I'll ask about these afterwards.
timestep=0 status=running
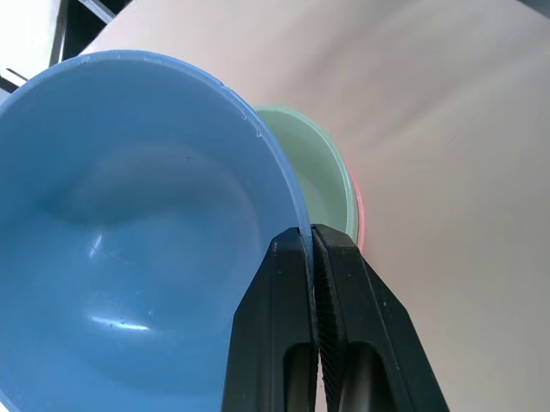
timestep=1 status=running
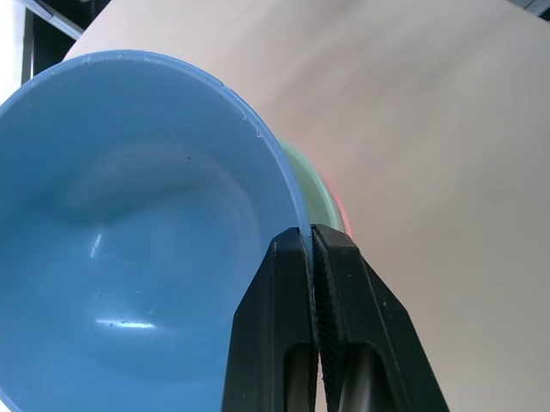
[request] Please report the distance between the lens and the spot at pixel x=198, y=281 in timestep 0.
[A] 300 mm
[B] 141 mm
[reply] [B]
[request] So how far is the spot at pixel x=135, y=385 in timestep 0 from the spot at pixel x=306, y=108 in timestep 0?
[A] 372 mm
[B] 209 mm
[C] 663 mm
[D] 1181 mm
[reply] [B]
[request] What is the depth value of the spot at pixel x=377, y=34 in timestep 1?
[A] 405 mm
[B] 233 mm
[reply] [B]
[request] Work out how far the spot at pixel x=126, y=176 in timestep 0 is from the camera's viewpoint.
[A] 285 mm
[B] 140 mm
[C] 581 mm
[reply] [B]
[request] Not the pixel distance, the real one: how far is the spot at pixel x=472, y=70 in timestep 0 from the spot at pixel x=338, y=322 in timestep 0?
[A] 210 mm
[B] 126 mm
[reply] [A]
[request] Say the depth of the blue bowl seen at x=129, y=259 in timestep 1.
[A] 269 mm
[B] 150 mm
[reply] [B]
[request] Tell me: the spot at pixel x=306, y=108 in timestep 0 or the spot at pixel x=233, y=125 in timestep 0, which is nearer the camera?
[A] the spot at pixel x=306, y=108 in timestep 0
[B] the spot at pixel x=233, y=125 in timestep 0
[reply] [B]
